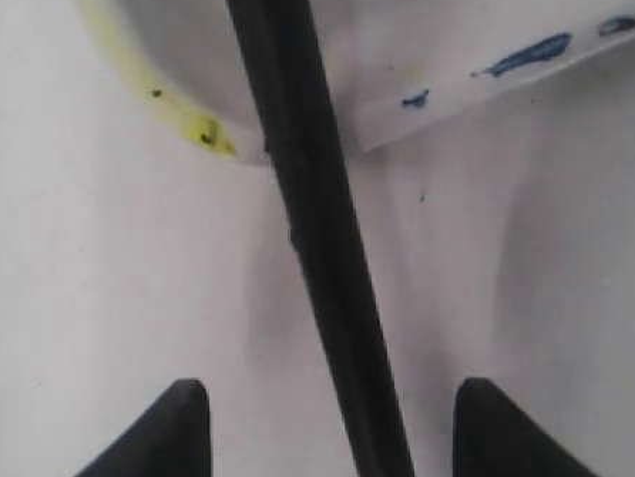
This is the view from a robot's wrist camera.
Operator: Estimate depth: the spot at (50, 380). (in centimetres)
Robot: 14.5 centimeters
Operator: Which of the spot at (221, 427) and the spot at (510, 224) is the camera farther from?
Robot: the spot at (510, 224)
Operator: What's the z-distance of the spot at (607, 9) from the camera? (in centimetres)
Robot: 11.3 centimeters
Operator: Estimate the camera's range to the spot at (332, 86). (in centimetres)
Robot: 11.8 centimeters
Operator: Report the depth value at the spot at (594, 148). (in centimetres)
Robot: 13.2 centimeters
